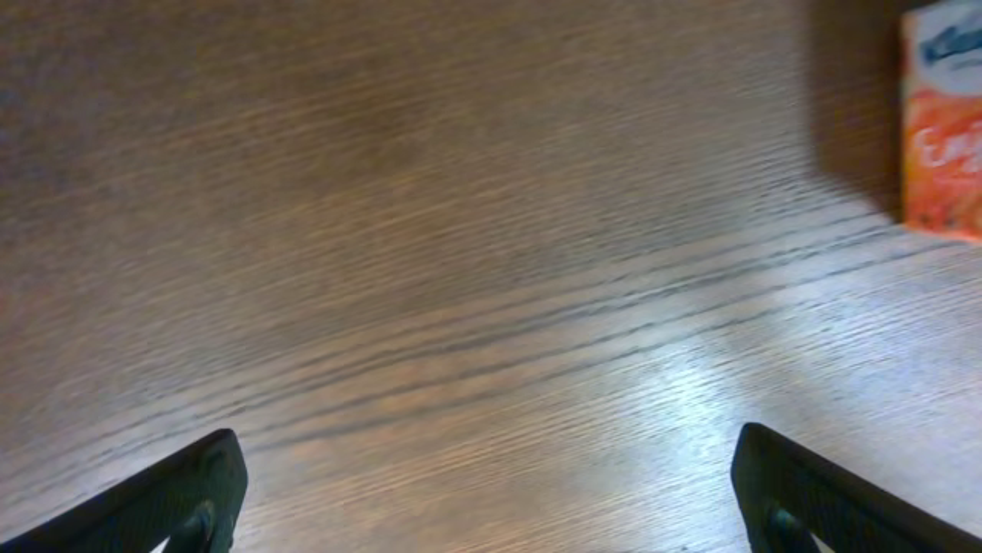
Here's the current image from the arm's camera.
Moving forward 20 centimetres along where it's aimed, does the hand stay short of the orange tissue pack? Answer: No.
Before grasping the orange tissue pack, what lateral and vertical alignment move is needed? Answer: Right by 14.1 centimetres, up by 7.5 centimetres.
